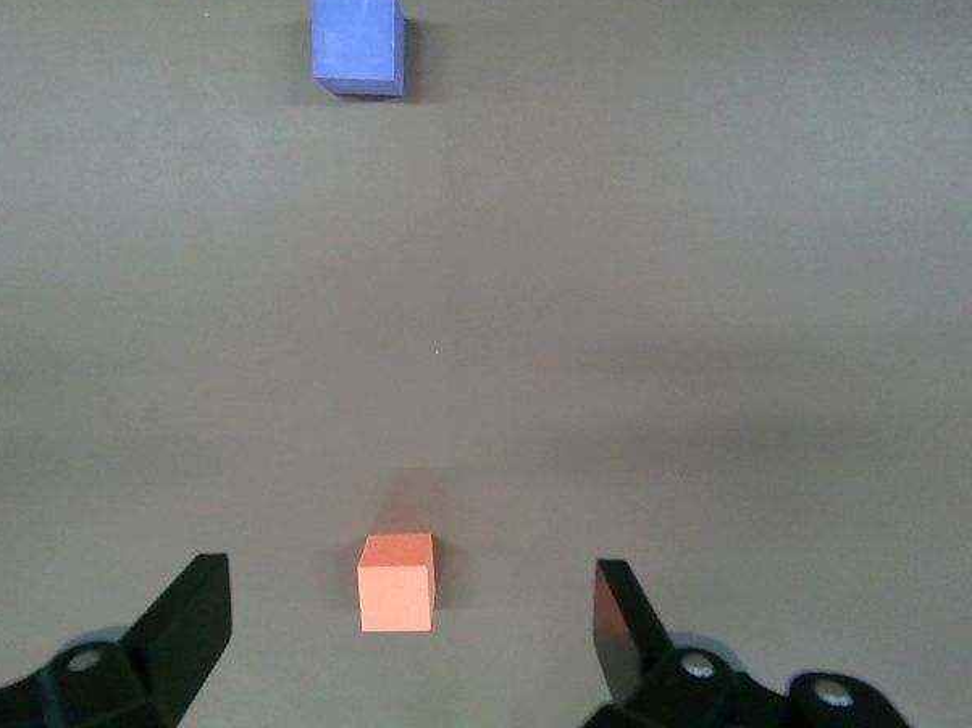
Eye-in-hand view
**what vertical direction in the picture gets the gripper away from the orange block near column 396, row 585, down or up?
[A] up
[B] down**
[A] up

**gripper close to the purple block near column 359, row 44: should it move right or left to back off?
[A] right
[B] left**
[A] right

**Is the orange block near column 396, row 585 to the left of the fingers?
[A] Yes
[B] No**
[A] Yes

**If the robot picked up the orange block near column 396, row 585, which way would it have to carry it in the image to reach the purple block near column 359, row 44, down or up?
[A] up
[B] down**
[A] up

